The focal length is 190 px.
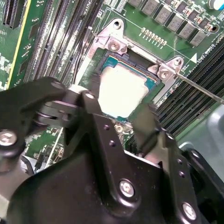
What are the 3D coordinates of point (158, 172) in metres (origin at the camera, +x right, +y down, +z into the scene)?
(0.022, 0.028, 0.087)

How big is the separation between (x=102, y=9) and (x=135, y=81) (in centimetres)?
5.8

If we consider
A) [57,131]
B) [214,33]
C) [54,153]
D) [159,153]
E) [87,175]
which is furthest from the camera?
[54,153]

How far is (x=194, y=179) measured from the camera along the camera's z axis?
4.06 inches

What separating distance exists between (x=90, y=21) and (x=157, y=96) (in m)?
0.084

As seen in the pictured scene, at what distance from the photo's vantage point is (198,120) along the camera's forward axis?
18.4 cm

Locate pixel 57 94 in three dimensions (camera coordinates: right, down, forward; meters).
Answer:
(-0.029, -0.009, 0.098)

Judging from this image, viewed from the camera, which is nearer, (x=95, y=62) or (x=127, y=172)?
(x=127, y=172)

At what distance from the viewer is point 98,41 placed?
0.138m

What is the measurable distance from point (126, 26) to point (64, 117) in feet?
0.264

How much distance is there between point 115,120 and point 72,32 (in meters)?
0.088

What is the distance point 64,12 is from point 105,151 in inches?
4.12

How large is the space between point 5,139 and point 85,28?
102 millimetres

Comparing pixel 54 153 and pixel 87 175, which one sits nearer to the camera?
pixel 87 175

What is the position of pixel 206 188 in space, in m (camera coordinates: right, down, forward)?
(0.049, 0.040, 0.098)

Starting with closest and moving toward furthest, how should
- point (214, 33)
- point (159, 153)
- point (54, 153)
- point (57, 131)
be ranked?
point (159, 153)
point (214, 33)
point (57, 131)
point (54, 153)

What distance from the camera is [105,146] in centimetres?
7.4

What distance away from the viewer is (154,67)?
0.150m

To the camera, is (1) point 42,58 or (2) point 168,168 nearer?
(2) point 168,168

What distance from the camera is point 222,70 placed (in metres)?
0.149

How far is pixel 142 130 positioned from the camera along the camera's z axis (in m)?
0.129

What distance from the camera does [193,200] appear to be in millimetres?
75

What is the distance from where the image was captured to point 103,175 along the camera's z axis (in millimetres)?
65
